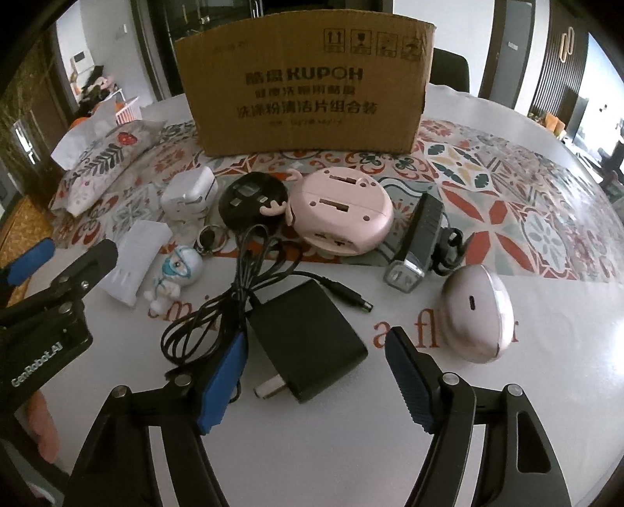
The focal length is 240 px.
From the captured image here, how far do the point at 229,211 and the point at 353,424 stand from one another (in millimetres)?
159

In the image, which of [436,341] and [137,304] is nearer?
[436,341]

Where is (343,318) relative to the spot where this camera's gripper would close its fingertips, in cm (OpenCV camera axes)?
(1.2, -1.2, -1.5)

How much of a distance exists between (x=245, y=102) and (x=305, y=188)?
0.124 metres

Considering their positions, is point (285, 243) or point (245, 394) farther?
point (285, 243)

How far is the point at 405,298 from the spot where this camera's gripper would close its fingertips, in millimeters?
61

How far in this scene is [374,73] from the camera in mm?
150

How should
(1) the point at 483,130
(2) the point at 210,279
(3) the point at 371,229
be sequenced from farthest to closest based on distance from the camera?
(1) the point at 483,130, (2) the point at 210,279, (3) the point at 371,229

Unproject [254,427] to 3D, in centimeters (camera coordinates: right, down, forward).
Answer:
(-3.4, 8.8, 10.9)

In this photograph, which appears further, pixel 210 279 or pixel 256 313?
pixel 210 279

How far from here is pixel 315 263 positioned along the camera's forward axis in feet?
0.534

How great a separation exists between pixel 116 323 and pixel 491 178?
408 mm

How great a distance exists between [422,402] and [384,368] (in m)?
0.061

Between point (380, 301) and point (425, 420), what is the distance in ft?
0.296

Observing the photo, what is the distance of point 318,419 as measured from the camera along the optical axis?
0.112 m

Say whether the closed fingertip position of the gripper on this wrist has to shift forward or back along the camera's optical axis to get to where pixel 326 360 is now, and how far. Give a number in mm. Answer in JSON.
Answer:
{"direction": "back", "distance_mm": 26}

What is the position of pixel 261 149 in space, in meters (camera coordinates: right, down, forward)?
(-0.058, -0.128, 0.232)

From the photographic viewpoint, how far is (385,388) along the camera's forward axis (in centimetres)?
11.8

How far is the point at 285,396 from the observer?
0.391 feet

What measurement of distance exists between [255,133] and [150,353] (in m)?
0.220

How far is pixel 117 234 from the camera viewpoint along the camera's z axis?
194 millimetres

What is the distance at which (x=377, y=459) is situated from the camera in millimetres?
97

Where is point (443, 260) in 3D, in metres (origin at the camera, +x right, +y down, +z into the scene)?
(0.081, -0.005, 0.138)

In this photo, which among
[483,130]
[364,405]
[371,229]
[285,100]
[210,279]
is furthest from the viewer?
[483,130]

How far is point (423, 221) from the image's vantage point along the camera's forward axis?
0.470 feet

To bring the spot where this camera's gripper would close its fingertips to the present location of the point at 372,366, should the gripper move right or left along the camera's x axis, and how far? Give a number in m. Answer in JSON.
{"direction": "right", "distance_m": 0.031}

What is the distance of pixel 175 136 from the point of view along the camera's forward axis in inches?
11.94
